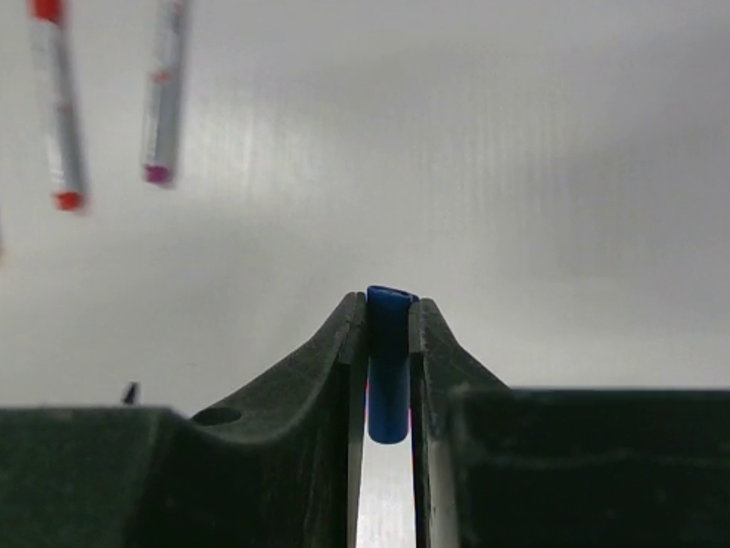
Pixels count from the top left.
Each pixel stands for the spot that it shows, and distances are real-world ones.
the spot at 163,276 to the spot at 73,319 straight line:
2 inches
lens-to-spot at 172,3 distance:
11 inches
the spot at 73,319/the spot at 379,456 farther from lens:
the spot at 73,319
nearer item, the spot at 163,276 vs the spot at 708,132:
the spot at 708,132
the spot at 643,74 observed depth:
9 inches
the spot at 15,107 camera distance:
12 inches
